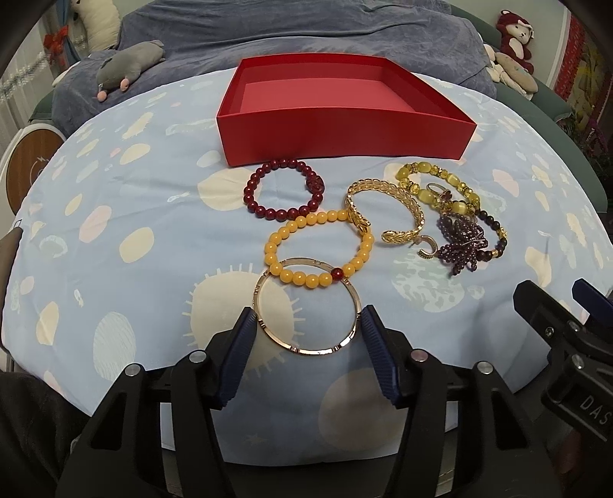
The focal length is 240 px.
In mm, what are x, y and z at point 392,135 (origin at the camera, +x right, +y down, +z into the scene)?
(74, -98, 178)

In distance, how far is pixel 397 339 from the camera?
86 mm

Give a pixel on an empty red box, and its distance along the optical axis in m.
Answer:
(344, 134), 0.175 m

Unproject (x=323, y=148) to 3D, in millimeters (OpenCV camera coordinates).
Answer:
(14, -84, 187)

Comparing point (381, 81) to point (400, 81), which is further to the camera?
point (381, 81)

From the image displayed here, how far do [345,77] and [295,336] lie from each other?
15.64 inches

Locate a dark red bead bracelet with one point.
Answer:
[283, 190]

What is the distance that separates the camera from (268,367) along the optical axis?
10.9 cm

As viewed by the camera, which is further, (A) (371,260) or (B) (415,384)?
(A) (371,260)

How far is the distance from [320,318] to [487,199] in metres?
0.200

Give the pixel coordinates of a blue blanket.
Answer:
(299, 35)

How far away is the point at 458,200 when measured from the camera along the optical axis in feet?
0.574

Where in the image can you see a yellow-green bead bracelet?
[440,188]

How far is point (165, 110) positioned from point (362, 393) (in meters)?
0.427

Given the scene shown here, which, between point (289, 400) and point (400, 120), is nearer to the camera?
point (289, 400)

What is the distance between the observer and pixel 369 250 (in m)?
0.143

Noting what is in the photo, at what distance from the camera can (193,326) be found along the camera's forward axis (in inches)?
4.68

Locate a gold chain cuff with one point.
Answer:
(383, 210)

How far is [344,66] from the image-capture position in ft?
0.989

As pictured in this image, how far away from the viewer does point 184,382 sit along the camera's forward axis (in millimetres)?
59

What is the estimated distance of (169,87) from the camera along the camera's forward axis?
357 millimetres

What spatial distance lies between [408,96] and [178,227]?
336 mm

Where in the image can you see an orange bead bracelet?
(318, 251)
